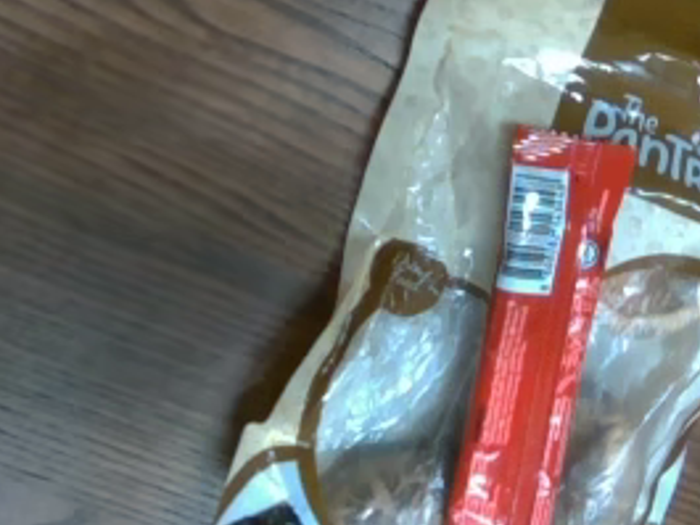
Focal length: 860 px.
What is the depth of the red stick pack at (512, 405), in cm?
24.1
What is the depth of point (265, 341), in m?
0.255
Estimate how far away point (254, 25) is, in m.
0.235
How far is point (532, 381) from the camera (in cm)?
22.9
